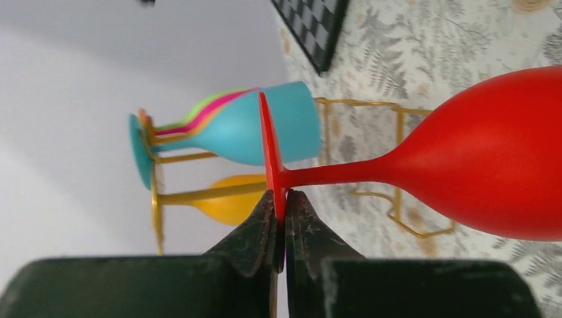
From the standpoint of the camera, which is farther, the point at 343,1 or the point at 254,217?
the point at 343,1

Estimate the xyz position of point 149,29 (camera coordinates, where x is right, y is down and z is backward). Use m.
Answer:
(-0.306, -0.303, -0.794)

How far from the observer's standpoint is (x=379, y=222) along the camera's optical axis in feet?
1.874

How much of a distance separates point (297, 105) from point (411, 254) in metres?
0.322

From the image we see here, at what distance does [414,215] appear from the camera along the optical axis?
48.1cm

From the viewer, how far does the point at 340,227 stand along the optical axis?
0.715m

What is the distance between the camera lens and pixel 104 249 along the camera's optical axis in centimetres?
69.1

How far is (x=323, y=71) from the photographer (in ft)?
2.125

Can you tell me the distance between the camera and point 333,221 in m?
0.749

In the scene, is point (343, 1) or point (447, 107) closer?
point (447, 107)

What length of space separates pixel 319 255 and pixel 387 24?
46.6cm

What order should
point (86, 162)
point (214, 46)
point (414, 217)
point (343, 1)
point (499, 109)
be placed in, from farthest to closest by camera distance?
point (214, 46) > point (86, 162) > point (343, 1) > point (414, 217) > point (499, 109)

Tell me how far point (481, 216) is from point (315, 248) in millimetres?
88

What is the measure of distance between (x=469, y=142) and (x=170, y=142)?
0.866 ft

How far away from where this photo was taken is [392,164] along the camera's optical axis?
14.1 cm

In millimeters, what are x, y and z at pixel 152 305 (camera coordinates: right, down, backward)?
(-12, 13, -31)

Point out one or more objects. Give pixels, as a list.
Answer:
- red wine glass (525,150)

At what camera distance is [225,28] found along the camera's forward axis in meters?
0.851
